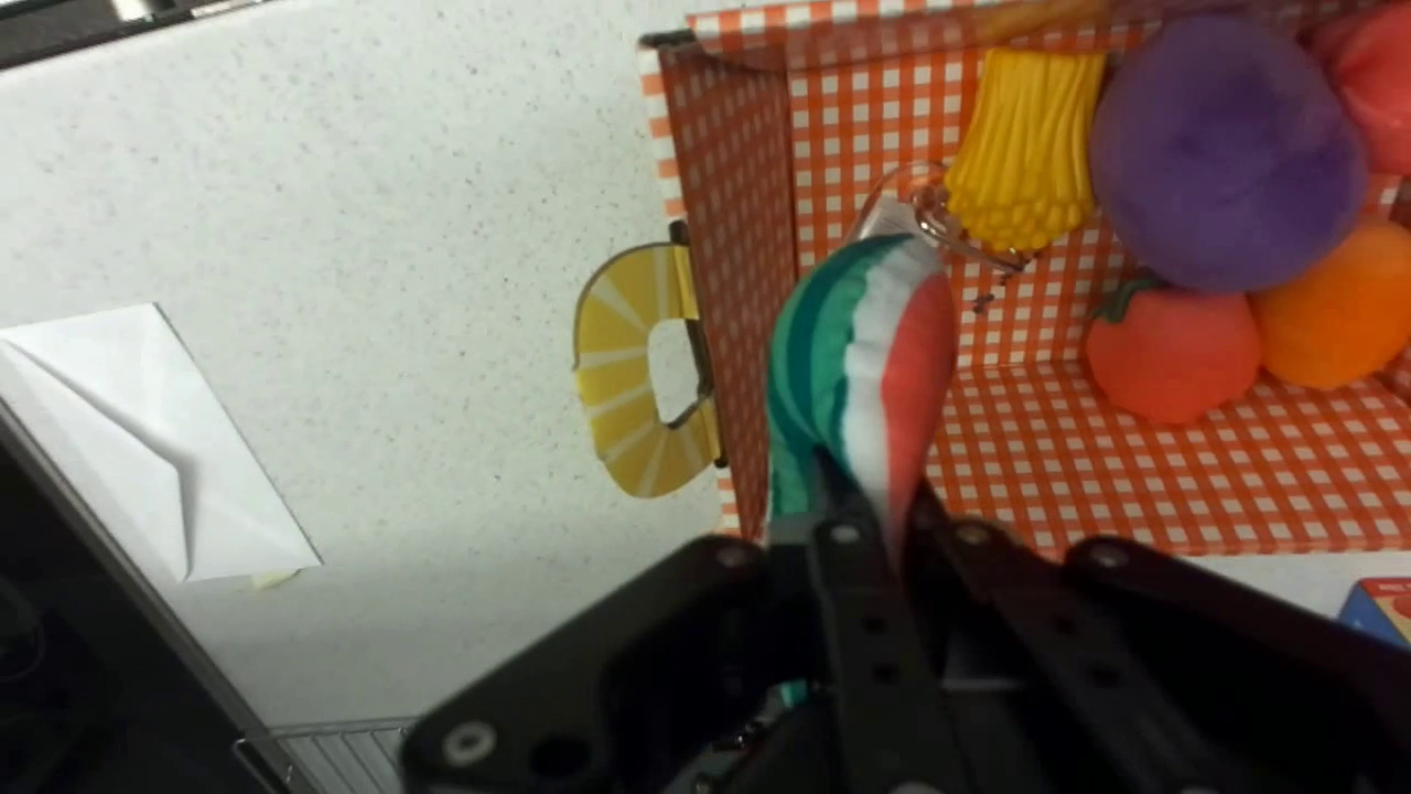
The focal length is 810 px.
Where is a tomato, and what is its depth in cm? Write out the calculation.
Location: (1175, 356)
Opposite edges: (1145, 291), (1206, 411)
Apparent size = sqrt((1206 - 1145)^2 + (411 - 291)^2) = 135 px
Actual size: about 4.9 cm
Depth = focal length * actual size / apparent size = 810 * 4.9 / 135 = 29.4 cm
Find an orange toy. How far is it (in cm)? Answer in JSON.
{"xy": [1341, 307], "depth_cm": 26.4}
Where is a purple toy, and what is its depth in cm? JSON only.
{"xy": [1228, 156], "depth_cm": 22.4}
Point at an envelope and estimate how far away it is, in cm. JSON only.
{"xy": [226, 484], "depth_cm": 41.3}
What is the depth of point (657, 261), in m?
0.221
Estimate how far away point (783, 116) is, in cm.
28.7
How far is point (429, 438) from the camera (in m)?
0.389
